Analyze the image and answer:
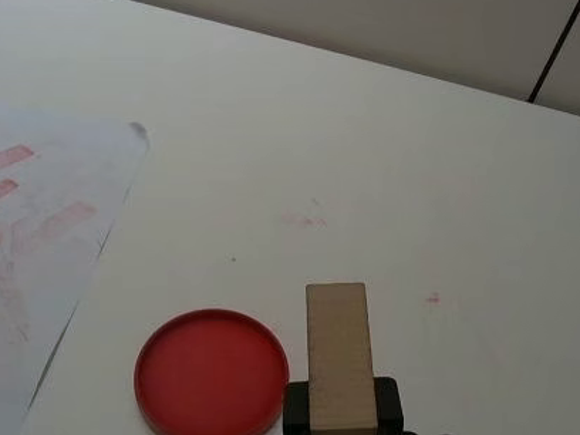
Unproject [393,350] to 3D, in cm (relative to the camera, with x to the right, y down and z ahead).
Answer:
(5.1, 6.6, 27.0)

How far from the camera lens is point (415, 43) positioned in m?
0.419

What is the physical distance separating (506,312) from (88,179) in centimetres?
24.1

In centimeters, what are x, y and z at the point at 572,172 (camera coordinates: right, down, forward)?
(19.3, -3.1, 37.2)

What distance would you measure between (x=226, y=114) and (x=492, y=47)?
0.199m

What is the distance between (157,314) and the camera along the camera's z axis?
10.63 inches

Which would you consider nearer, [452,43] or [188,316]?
[188,316]

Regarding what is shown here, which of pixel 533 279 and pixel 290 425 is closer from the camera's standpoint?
pixel 290 425

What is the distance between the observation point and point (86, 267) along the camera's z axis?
0.284 meters

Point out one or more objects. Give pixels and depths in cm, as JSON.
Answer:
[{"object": "stamp", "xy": [340, 367], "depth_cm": 16.0}]

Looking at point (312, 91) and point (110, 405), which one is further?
point (312, 91)

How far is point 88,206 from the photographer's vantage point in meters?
0.309

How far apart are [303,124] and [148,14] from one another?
156mm

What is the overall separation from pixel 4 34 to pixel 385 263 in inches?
11.71

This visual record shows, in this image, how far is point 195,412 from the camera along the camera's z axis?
236mm

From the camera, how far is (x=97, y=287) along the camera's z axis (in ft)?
0.908

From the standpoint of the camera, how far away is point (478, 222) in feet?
1.090

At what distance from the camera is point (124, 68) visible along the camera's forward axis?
15.18 inches
